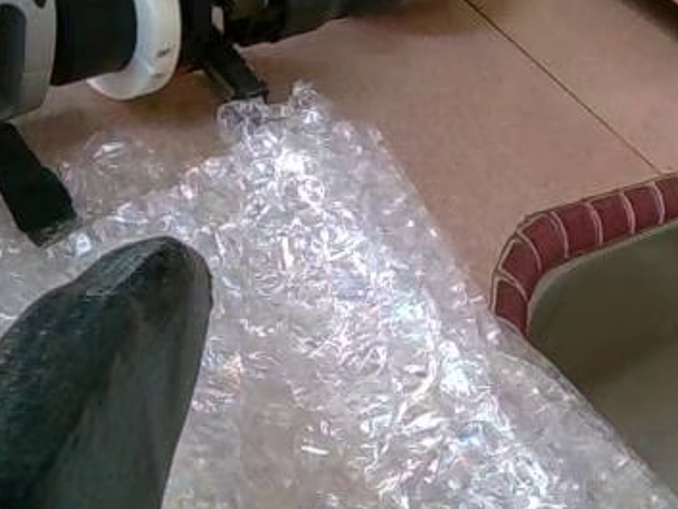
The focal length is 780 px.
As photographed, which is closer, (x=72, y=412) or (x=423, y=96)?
(x=72, y=412)

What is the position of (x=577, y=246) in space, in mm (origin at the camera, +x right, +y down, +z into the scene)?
(87, -3, 271)

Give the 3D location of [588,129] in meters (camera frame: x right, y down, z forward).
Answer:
(0.108, -0.055, 0.320)

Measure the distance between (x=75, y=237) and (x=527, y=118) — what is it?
0.196m

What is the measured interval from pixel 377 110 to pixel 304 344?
0.157 m

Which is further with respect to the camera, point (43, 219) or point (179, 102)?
point (179, 102)

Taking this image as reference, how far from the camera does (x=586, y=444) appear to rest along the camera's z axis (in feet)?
0.486

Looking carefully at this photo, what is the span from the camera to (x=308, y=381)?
15.7 centimetres

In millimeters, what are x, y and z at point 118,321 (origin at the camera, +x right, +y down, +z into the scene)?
(-22, 7, 78)

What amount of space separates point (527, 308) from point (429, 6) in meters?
0.187

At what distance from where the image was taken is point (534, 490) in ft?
0.461

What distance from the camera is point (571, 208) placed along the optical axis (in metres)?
0.277

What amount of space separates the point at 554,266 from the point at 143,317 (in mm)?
206

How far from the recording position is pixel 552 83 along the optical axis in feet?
1.124

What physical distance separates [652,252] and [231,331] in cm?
20.7

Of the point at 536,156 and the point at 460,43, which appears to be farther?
the point at 460,43

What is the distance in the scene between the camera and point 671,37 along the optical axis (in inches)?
15.91

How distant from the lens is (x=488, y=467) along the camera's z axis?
143mm

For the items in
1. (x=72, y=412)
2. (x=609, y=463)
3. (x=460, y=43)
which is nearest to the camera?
(x=72, y=412)

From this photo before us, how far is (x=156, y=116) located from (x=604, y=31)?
25.1 centimetres

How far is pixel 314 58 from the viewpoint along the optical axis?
1.032 feet

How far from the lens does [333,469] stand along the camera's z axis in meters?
0.145

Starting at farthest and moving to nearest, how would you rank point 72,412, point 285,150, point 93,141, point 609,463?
point 93,141 → point 285,150 → point 609,463 → point 72,412
